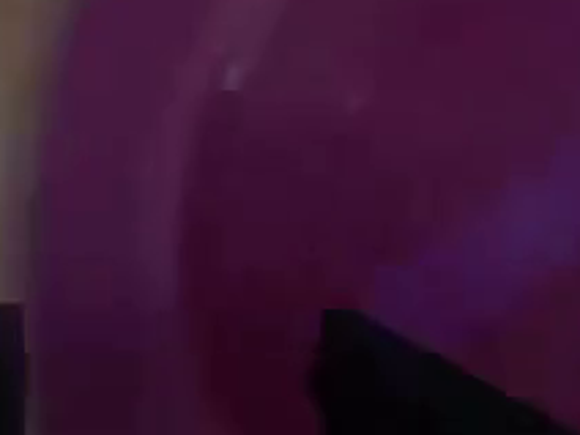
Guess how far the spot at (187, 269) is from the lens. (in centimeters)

~11.7 cm.

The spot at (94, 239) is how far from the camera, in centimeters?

~11.5 cm.

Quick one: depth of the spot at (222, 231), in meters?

~0.118 m.

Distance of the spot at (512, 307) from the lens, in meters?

~0.125 m.

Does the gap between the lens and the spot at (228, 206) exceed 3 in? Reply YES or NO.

YES.

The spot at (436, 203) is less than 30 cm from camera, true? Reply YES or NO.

YES.

